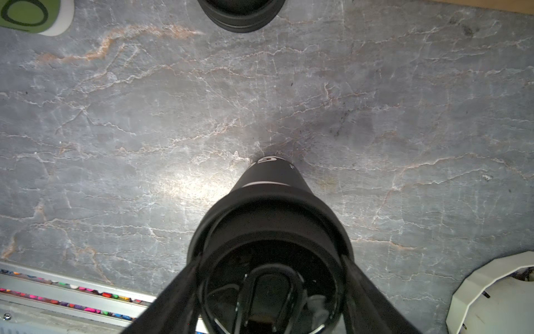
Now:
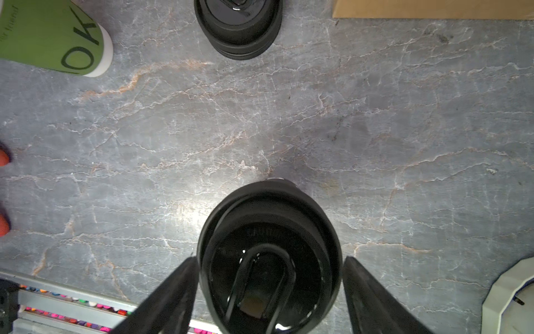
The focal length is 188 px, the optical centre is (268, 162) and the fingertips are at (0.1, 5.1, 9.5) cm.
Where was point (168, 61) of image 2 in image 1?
[148, 24]
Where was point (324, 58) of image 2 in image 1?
[335, 40]
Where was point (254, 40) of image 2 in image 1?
[255, 10]
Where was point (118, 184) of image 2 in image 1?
[93, 168]
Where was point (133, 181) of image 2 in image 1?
[111, 165]
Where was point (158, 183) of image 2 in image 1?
[141, 170]
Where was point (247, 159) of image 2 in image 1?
[241, 149]
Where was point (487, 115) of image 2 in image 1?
[494, 121]
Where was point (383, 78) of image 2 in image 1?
[396, 71]
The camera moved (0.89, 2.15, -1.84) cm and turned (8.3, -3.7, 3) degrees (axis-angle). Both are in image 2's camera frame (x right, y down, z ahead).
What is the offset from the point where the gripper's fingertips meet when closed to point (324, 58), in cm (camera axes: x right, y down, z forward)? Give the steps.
In image 1: (335, 40)
Lens distortion: small
Without the rotation = (335, 40) rotated by (-8.3, 3.7, -3) degrees = (338, 70)
Parallax in x = 338 - 324 = 14 px
Pixels from centre = 338 - 268 = 70 px
Depth = (focal length * move right - pixels from centre * move ahead) / parallax = (188 * 0.89 - 70 * (-1.84)) / 14 = (167.32 - (-128.8)) / 14 = 296.12 / 14 = 21.2 cm
Right of the camera ~ 6.3 cm
Down from the camera ~ -11.0 cm
From the fingertips = (right, down, depth) - fingertips = (6.3, -11.0, 21.2) - (0.1, 5.1, 9.5) = (6.2, -16.1, 11.7) cm
Is that point where the fingertips would close? no
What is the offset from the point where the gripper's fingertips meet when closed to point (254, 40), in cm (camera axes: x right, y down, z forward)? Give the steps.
In image 1: (255, 10)
Lens distortion: small, but non-square pixels can throw off triangulation
Depth by eye ~ 18.8 cm
Right of the camera ~ -1.4 cm
Down from the camera ~ -11.4 cm
From the fingertips = (right, down, depth) - fingertips = (-1.4, -11.4, 18.8) - (0.1, 5.1, 9.5) = (-1.5, -16.5, 9.3) cm
Is that point where the fingertips would close? no
